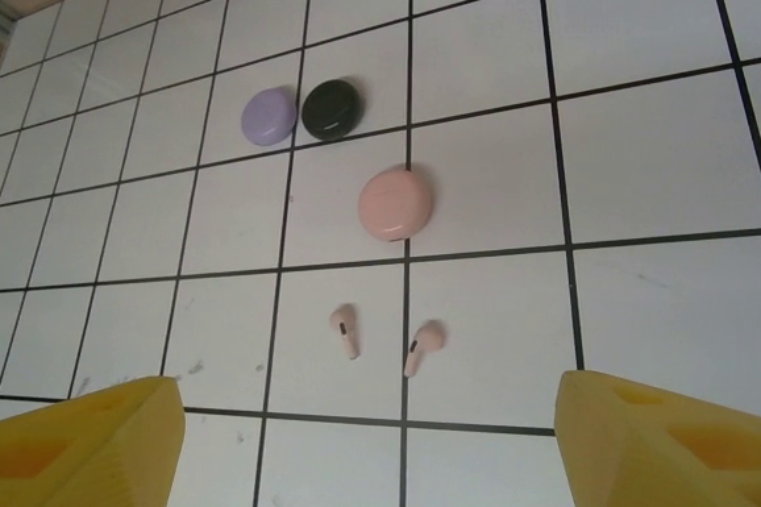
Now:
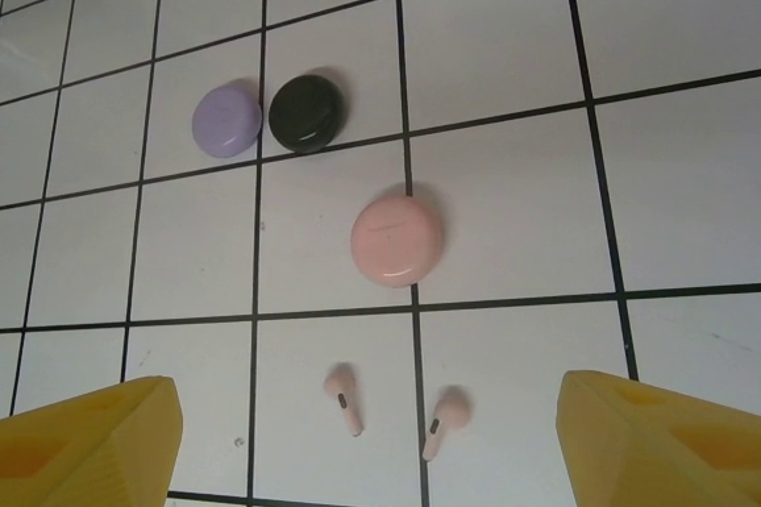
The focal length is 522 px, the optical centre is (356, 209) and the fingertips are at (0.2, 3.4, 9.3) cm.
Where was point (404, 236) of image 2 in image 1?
[399, 199]
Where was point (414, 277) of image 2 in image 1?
[406, 232]
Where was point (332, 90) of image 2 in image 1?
[352, 91]
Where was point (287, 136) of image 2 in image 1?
[315, 126]
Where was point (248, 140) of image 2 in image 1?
[284, 132]
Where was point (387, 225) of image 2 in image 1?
[387, 191]
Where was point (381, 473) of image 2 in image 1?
[370, 388]
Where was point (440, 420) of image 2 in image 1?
[418, 342]
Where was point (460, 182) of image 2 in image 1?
[448, 161]
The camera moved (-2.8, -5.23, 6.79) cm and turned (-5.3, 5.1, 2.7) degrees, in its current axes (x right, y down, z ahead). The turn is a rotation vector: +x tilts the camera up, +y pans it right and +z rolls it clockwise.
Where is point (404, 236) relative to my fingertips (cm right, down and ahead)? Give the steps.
Same point in image 1: (399, 199)
Lens distortion: small
With the camera's turn undone = (399, 199) rotated by (5.3, -5.1, -2.7) degrees = (351, 150)
Parallax in y = 150 - 236 = -86 px
Pixels from centre = 150 - 209 = -59 px
Depth = (focal length * move down - pixels from centre * move ahead) / parallax = (522 * (-5.23) - (-59) * 6.79) / (-86) = (-2730.06 - (-400.61)) / (-86) = -2329.45 / (-86) = 27.1 cm
Right of the camera = (x - centre x) * depth / focal length = (404 - 356) * 27.1 / 522 = 2.5 cm
Down from the camera = (y - centre y) * depth / focal length = (236 - 209) * 27.1 / 522 = 1.4 cm
From the fingertips = (right, down, depth) - fingertips = (2.5, 1.4, 27.1) - (0.2, 3.4, 9.3) = (2.3, -2.0, 17.8) cm
Between the fingers? no
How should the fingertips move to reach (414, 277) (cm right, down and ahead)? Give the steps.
Same point in image 1: (406, 232)
Lens distortion: small
With the camera's turn undone = (406, 232) rotated by (5.3, -5.1, -2.7) degrees = (359, 182)
Parallax in y = 182 - 277 = -95 px
Pixels from centre = 182 - 209 = -27 px
Depth = (focal length * move down - pixels from centre * move ahead) / parallax = (522 * (-5.23) - (-27) * 6.79) / (-95) = (-2730.06 - (-183.33)) / (-95) = -2546.73 / (-95) = 26.8 cm
Right of the camera = (x - centre x) * depth / focal length = (414 - 356) * 26.8 / 522 = 3.0 cm
Down from the camera = (y - centre y) * depth / focal length = (277 - 209) * 26.8 / 522 = 3.5 cm
From the fingertips = (right, down, depth) - fingertips = (3.0, 3.5, 26.8) - (0.2, 3.4, 9.3) = (2.8, 0.1, 17.5) cm
Between the fingers? no
